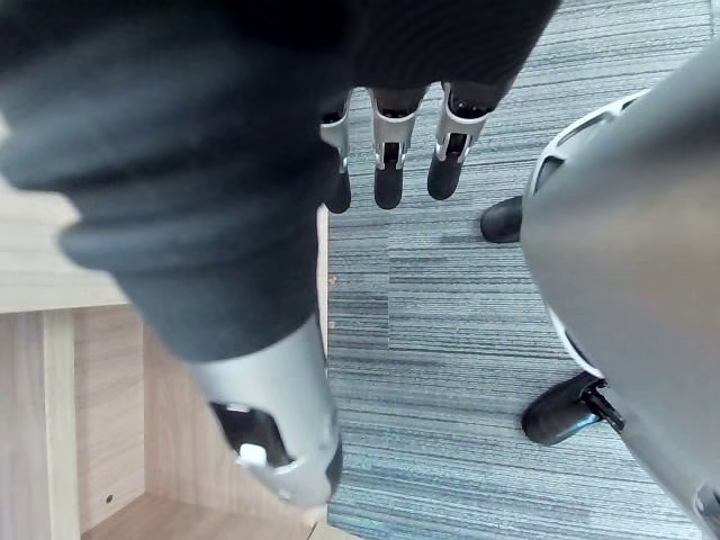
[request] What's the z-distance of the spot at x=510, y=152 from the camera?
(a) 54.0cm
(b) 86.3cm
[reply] a
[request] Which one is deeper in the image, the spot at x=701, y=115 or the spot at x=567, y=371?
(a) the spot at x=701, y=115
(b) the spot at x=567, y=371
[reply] b
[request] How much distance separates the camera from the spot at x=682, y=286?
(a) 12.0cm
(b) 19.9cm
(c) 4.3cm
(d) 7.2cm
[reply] a
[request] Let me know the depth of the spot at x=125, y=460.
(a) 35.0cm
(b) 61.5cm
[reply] b
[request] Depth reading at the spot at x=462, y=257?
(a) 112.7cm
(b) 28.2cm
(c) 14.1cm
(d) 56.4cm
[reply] d
